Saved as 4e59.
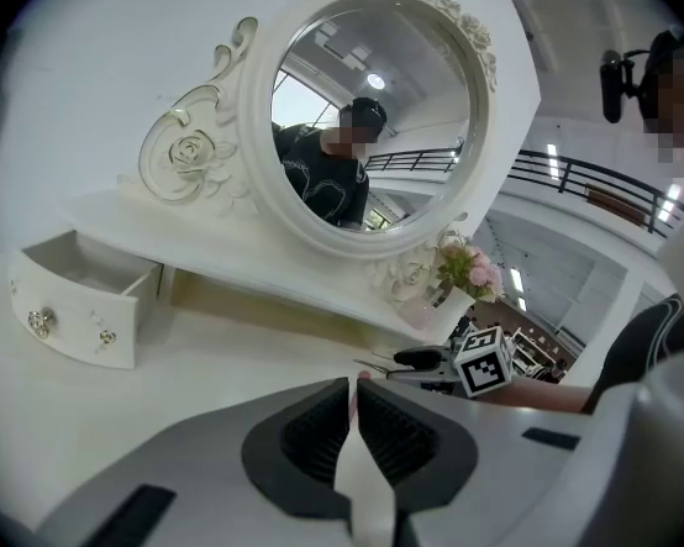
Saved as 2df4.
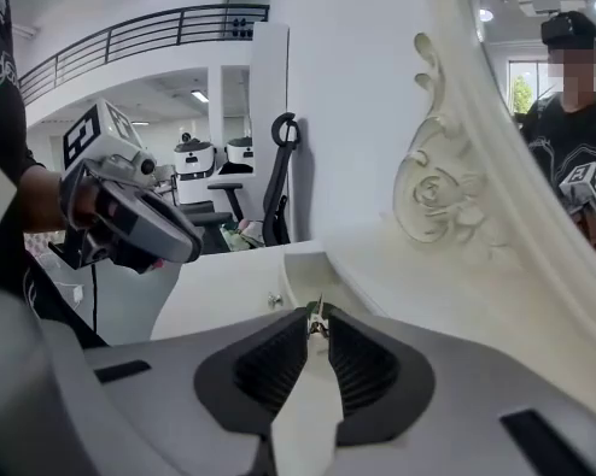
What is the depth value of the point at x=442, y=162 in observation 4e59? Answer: about 377.7 cm
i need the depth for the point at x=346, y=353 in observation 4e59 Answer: about 34.2 cm
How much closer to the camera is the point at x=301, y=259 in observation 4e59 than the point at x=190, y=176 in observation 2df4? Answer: 192.1 cm
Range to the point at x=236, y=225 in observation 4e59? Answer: about 28.0 cm
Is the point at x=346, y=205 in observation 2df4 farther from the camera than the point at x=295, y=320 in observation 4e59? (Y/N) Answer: Y
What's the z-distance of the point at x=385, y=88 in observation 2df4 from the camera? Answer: about 27.7 cm
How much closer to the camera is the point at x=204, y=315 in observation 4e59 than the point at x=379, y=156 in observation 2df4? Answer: 11.4 cm
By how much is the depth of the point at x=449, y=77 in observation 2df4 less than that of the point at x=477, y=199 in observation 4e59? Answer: 32.0 cm
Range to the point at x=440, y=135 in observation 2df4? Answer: about 16.8 cm
